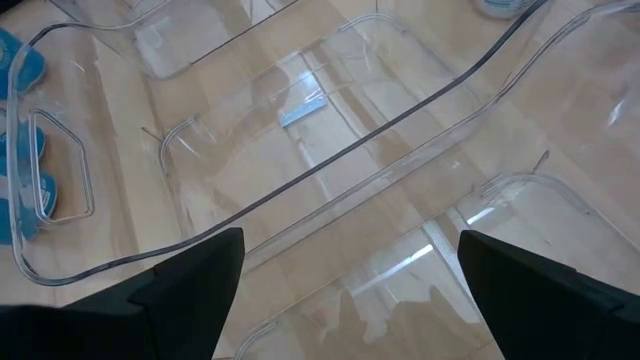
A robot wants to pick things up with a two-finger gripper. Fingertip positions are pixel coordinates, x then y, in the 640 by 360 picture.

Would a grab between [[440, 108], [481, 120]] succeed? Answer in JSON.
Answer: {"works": false, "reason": "misses"}

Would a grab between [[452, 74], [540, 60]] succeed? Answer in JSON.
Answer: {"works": true}

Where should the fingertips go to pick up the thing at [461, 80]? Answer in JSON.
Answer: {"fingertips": [[459, 59], [500, 86]]}

